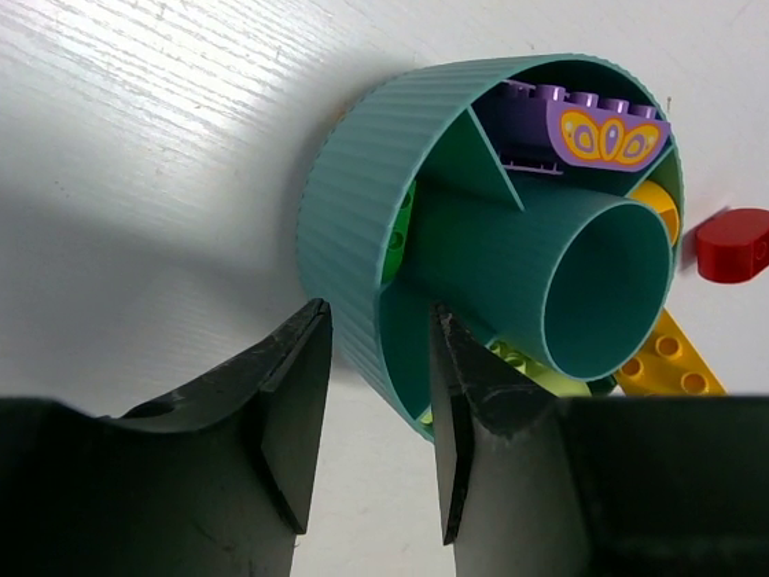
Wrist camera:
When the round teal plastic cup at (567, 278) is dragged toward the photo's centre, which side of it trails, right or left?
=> Right.
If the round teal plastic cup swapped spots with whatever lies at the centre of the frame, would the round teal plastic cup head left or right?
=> Left.
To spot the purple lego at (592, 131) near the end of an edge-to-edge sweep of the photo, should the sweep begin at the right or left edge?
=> Left.
